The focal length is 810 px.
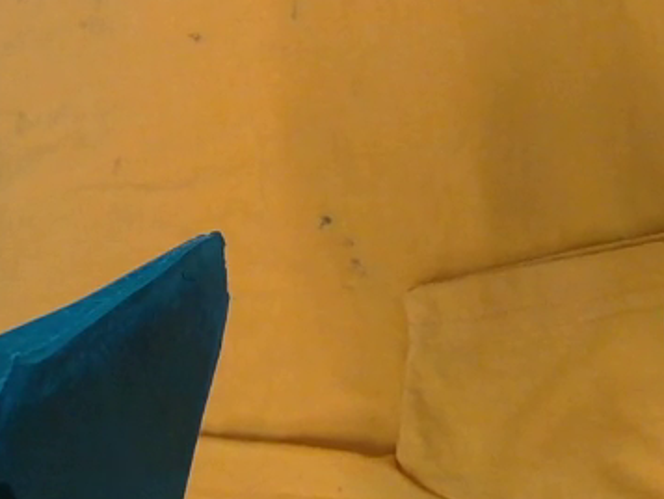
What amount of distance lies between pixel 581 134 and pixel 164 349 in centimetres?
17.2

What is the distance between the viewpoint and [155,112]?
333mm

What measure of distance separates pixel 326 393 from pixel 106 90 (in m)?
0.15

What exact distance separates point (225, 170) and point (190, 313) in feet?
0.62

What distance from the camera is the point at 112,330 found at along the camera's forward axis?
0.360 ft

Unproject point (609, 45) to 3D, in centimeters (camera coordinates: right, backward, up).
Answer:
(8.9, -24.4, 6.5)

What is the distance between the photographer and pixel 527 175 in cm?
26.2

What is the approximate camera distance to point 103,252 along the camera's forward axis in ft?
1.15

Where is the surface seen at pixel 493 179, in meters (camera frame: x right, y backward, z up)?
(0.055, -0.267, 0.024)

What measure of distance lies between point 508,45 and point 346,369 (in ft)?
0.43

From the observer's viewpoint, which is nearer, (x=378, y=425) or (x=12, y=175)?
(x=378, y=425)

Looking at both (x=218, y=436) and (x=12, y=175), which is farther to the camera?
(x=12, y=175)

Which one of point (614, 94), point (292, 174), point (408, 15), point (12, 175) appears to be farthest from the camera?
point (12, 175)

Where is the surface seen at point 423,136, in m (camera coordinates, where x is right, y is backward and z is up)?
(0.033, -0.278, 0.039)

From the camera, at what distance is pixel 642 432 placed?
9.88 inches

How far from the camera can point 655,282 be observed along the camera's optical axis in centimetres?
24.4

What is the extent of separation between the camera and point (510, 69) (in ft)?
0.85

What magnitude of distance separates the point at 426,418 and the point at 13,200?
0.21m

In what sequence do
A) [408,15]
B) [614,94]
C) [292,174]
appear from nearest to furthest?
[614,94] < [408,15] < [292,174]

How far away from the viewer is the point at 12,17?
366mm

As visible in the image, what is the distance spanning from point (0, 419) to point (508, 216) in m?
0.20

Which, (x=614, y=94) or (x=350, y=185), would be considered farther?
(x=350, y=185)

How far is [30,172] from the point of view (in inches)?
14.49
